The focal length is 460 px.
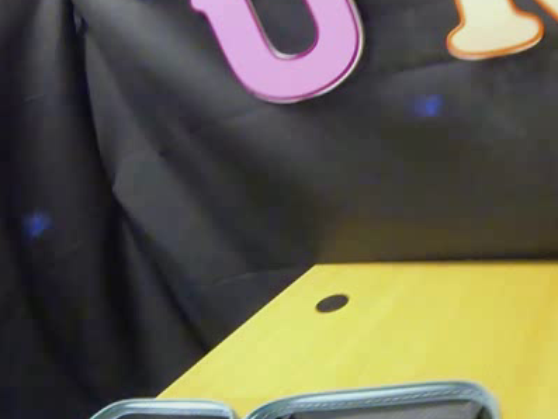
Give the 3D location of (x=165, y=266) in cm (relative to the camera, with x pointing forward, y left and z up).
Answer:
(125.8, 32.5, -16.9)

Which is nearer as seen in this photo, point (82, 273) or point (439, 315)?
point (439, 315)

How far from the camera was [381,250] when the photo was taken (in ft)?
2.653

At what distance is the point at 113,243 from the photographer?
1211mm

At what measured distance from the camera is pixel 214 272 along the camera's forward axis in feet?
3.725

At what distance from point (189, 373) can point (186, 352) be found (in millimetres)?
588

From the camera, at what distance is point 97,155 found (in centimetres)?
121.9

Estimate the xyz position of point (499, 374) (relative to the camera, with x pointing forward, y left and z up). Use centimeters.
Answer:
(41.8, -23.5, -19.8)

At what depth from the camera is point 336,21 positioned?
27.31 inches

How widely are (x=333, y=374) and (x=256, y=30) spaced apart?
27.08 inches

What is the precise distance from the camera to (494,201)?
640 mm

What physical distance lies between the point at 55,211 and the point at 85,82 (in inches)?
16.77

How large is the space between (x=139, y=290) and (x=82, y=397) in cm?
37.2

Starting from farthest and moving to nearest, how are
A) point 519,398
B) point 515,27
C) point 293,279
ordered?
1. point 293,279
2. point 515,27
3. point 519,398

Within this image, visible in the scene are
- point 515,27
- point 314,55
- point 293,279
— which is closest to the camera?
point 515,27

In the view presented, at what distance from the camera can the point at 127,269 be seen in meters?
1.238

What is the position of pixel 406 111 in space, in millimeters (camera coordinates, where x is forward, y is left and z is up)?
(681, -190, 178)

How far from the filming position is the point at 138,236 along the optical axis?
1.257m

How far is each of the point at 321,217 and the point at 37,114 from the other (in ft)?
2.753

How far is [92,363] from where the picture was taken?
1.088 metres

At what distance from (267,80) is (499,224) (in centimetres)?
50.2

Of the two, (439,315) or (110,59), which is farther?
(110,59)

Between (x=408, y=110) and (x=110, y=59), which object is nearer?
(x=408, y=110)
